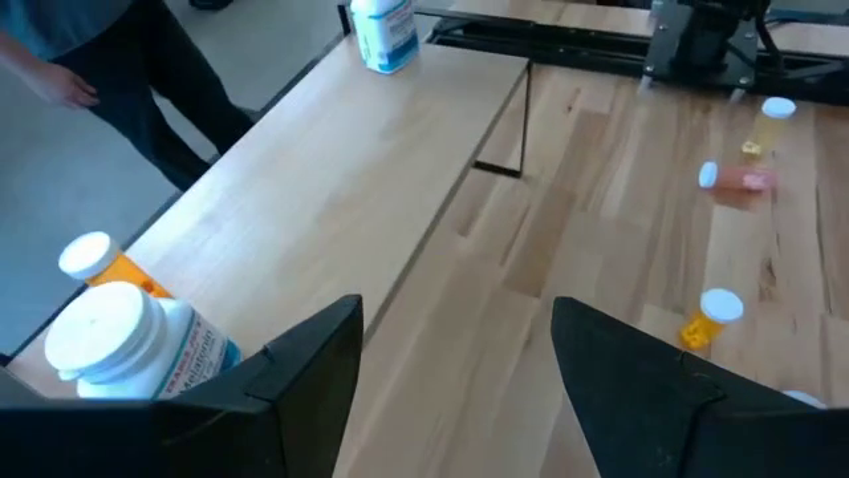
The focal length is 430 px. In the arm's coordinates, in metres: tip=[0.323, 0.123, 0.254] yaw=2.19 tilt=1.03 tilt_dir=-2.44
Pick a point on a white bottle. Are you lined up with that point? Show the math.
White bottle: at (130, 344)
Going straight down, the gripper lands: below the image
Error right in the image ≈ -0.133 m
Error up in the image ≈ 0.020 m
Image right, in the arm's axes = (cos(yaw), sin(yaw)) = (cos(2.19), sin(2.19)) = (-0.580, 0.814)
Image up, in the arm's axes = (-sin(yaw), cos(yaw)) = (-0.814, -0.580)
Move = error right × image right + error up × image up = -0.133 × (-0.580, 0.814) + 0.020 × (-0.814, -0.580) = (0.061, -0.120) m
Target = tip + move = (0.323, 0.123) + (0.061, -0.120) = (0.384, 0.003) m
Distance to move = √(0.061² + (-0.120)²) = 0.135 m
Lined up (within 0.02 m)? 0.135 ≥ 0.02, so no
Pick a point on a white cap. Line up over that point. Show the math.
White cap: at (93, 251)
Going straight down, the gripper lands: below the image
Error right in the image ≈ -0.197 m
Error up in the image ≈ 0.084 m
Image right, in the arm's axes = (cos(yaw), sin(yaw)) = (cos(2.19), sin(2.19)) = (-0.580, 0.814)
Image up, in the arm's axes = (-sin(yaw), cos(yaw)) = (-0.814, -0.580)
Move = error right × image right + error up × image up = -0.197 × (-0.580, 0.814) + 0.084 × (-0.814, -0.580) = (0.046, -0.209) m
Target = tip + move = (0.323, 0.123) + (0.046, -0.209) = (0.369, -0.086) m
Distance to move = √(0.046² + (-0.209)²) = 0.214 m
Lined up before the move (within 0.02 m)? 0.214 ≥ 0.02, so no
